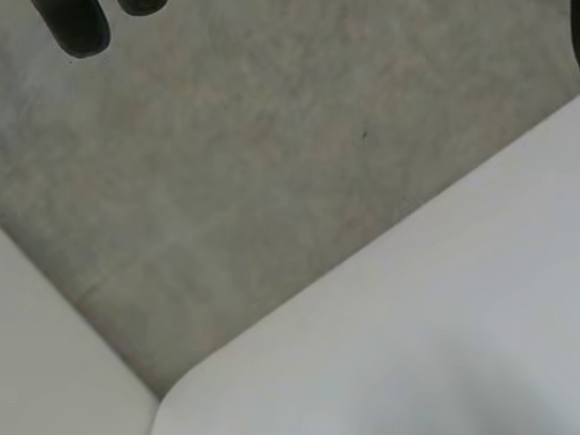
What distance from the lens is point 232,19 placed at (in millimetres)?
612

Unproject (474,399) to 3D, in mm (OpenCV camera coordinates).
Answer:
(105, 104, 353)

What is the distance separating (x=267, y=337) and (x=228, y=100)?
0.24 meters

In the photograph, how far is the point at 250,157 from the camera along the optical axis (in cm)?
65.1

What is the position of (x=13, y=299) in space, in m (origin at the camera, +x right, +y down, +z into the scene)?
(-0.257, 0.076, 0.599)

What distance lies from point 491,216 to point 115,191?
0.38 m

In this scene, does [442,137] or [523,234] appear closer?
[523,234]

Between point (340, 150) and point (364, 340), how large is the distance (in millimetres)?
226

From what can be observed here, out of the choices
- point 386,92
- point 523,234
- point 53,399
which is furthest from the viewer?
point 386,92

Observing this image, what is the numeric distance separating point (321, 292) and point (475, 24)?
0.32 meters

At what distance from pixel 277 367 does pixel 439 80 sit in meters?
0.33

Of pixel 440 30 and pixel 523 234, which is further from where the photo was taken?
pixel 440 30

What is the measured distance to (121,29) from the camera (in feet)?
2.00

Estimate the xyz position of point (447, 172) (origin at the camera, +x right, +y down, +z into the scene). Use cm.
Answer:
(16.9, -4.9, 66.1)

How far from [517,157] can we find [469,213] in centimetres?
8.8

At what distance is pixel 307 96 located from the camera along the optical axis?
2.083ft

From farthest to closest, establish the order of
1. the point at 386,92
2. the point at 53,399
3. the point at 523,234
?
1. the point at 386,92
2. the point at 53,399
3. the point at 523,234

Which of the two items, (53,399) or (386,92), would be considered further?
(386,92)

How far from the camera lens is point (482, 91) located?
25.15 inches

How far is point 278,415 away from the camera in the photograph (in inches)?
19.40

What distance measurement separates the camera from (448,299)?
0.47 m

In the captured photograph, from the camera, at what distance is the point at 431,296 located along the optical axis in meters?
0.49

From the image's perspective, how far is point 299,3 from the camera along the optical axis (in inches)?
24.00
